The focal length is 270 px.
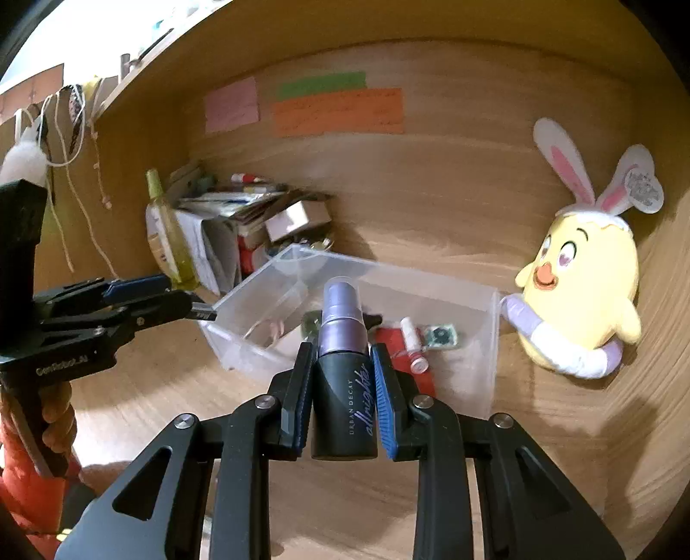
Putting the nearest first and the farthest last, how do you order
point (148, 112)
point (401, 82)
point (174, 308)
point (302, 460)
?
1. point (174, 308)
2. point (302, 460)
3. point (401, 82)
4. point (148, 112)

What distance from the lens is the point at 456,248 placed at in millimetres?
351

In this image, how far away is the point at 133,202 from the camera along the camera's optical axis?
38.9 cm

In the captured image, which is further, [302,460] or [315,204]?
[315,204]

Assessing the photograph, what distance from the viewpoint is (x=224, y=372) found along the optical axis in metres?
0.27

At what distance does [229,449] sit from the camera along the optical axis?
5.5 centimetres

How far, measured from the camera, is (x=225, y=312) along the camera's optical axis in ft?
0.84

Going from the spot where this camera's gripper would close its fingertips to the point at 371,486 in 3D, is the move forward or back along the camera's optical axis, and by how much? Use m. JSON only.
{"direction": "forward", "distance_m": 0.037}

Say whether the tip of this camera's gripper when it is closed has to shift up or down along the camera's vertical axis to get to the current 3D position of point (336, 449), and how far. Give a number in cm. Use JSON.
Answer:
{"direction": "down", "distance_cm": 2.1}

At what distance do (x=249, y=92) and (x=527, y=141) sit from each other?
423mm

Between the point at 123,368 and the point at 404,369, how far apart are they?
1.215 feet

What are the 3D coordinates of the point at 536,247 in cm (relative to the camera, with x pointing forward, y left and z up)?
(28.8, -26.6, 5.2)

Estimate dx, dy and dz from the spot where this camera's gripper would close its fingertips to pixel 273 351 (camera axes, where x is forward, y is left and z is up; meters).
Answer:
(0.143, 0.073, -0.034)

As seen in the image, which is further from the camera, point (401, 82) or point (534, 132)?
point (401, 82)

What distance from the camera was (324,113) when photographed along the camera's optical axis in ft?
1.06

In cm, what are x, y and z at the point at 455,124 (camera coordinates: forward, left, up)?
(26.0, -14.1, 19.8)

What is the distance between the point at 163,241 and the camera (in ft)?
1.19

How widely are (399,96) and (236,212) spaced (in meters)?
0.27

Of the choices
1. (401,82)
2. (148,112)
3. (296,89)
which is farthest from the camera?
(148,112)

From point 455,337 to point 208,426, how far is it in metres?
0.27

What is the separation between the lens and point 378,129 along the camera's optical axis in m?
0.31

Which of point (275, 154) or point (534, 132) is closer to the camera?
point (534, 132)

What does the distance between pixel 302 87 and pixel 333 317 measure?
0.36 meters

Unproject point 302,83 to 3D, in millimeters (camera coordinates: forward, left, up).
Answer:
(306, 56, 297)

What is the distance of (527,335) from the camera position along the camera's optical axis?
0.644 ft

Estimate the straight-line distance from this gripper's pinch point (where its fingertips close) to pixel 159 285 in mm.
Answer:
156

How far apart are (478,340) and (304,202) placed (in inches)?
11.34
